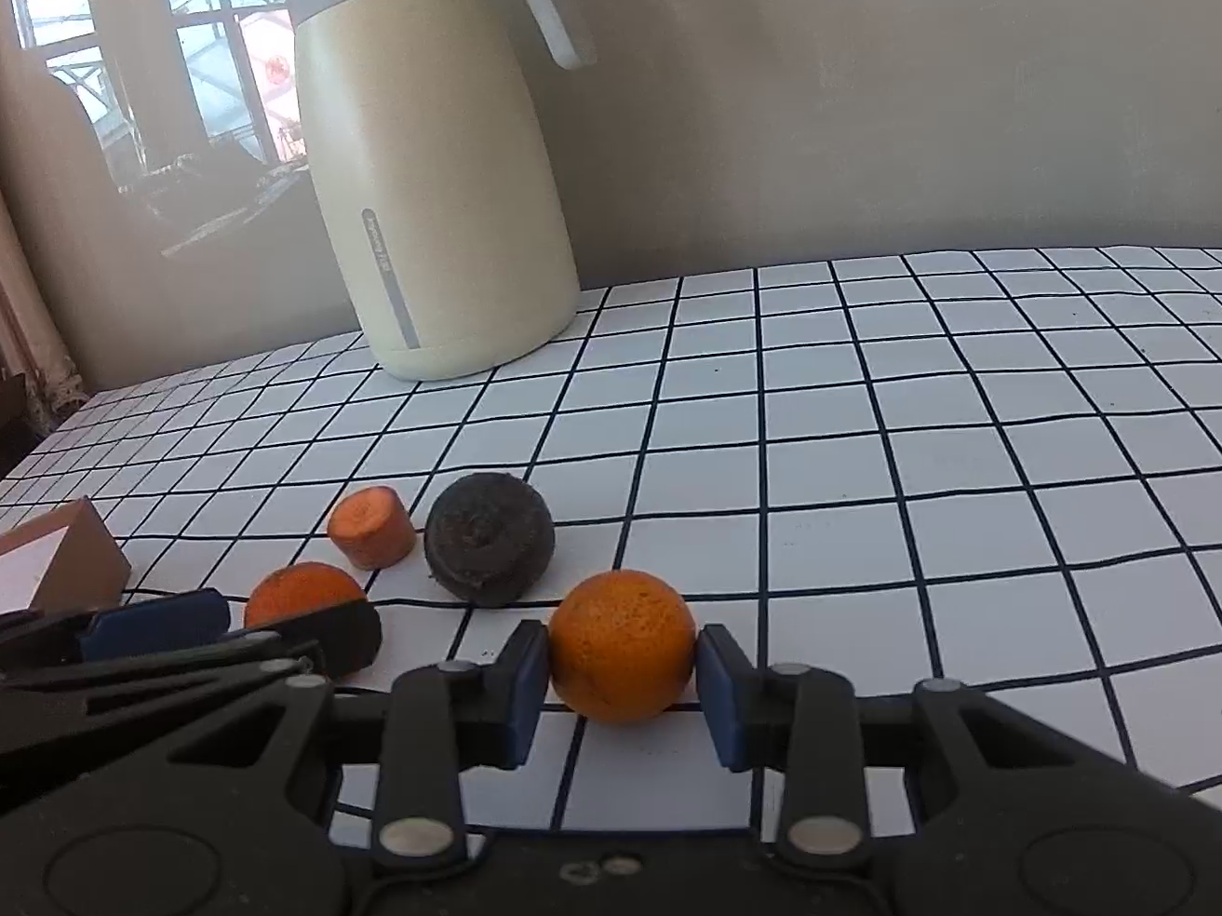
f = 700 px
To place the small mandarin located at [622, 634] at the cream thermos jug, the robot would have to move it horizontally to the left in the image.
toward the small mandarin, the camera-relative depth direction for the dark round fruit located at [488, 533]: closer
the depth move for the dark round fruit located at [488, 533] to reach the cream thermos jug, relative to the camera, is farther
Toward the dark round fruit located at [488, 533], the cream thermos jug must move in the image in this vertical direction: down.
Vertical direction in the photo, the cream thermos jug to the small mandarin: down.
